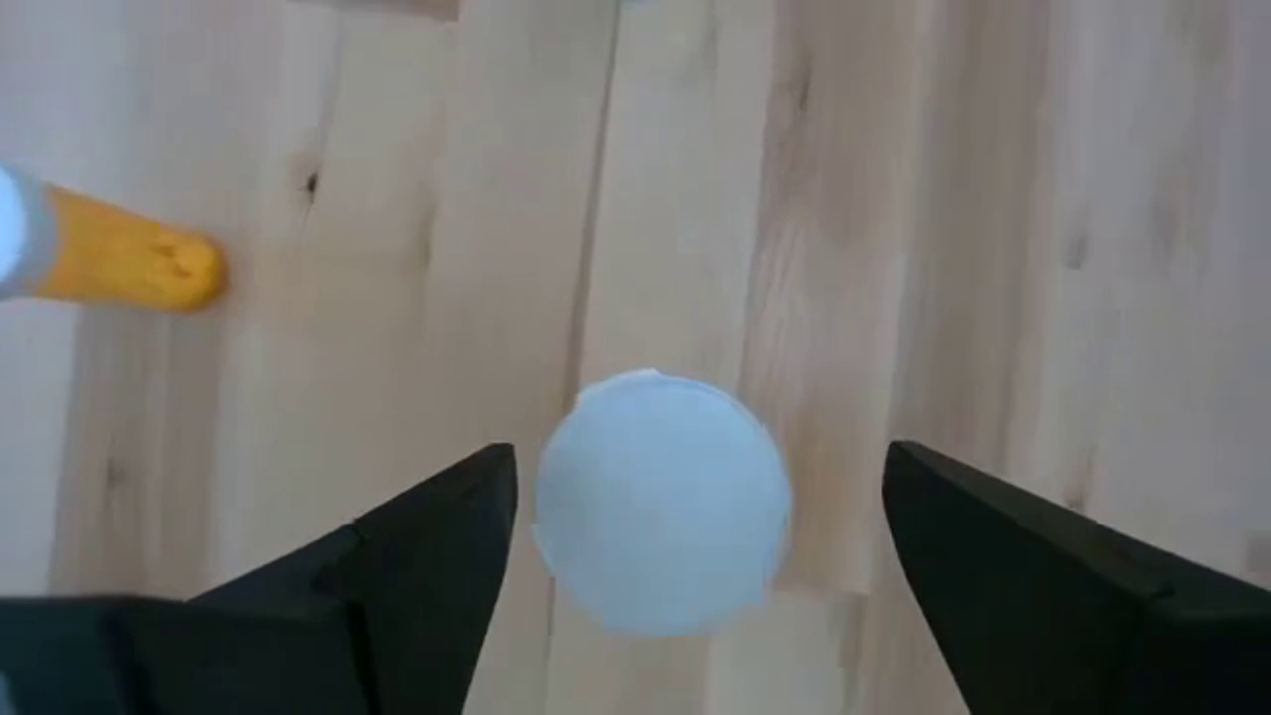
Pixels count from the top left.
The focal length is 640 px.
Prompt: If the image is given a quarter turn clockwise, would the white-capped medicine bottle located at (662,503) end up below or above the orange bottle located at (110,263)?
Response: below

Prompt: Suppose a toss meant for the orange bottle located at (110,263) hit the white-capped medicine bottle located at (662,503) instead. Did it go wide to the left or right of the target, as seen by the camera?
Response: right

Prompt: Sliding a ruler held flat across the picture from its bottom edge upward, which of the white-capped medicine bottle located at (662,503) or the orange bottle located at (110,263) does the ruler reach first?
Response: the white-capped medicine bottle

